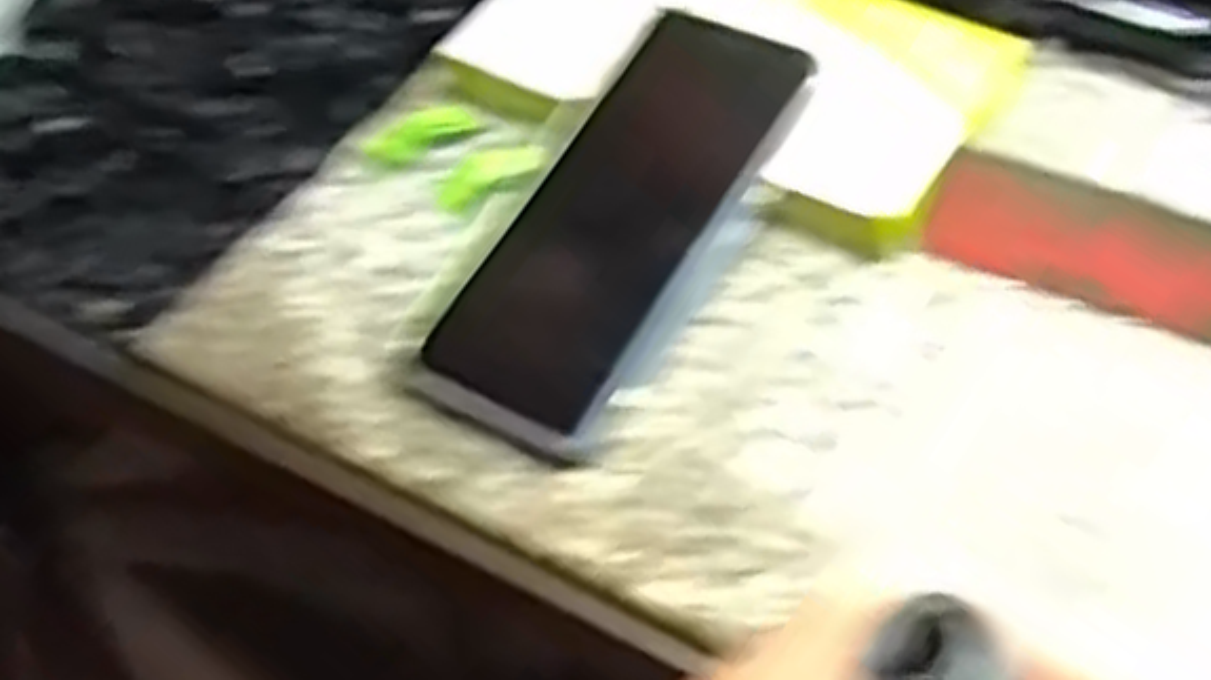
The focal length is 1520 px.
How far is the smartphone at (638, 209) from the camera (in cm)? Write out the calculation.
Edges: (771, 39), (488, 426)
Real size parallel to the image plane ≈ 15.0 cm
Apparent size = √((771 − 488)² + (426 − 39)²) = 479 px
Distance = focal length × real size ÷ apparent size = 1520 × 15.0 ÷ 479 = 47.6 cm
